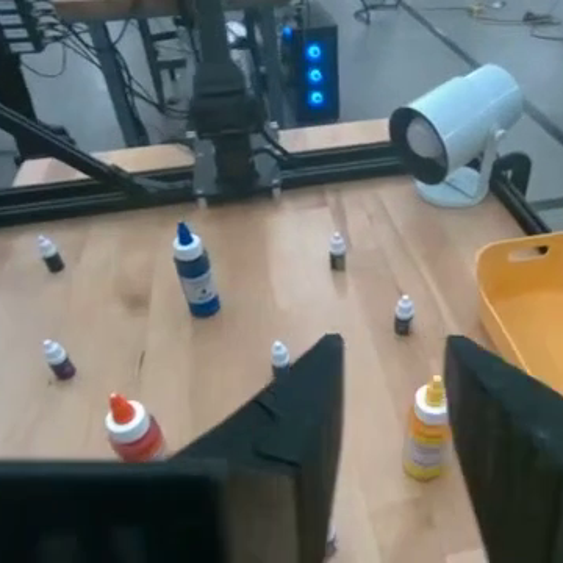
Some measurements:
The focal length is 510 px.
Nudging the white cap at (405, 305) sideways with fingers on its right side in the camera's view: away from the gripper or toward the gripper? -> Toward the gripper
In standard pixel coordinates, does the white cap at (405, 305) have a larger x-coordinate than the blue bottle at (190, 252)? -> Yes
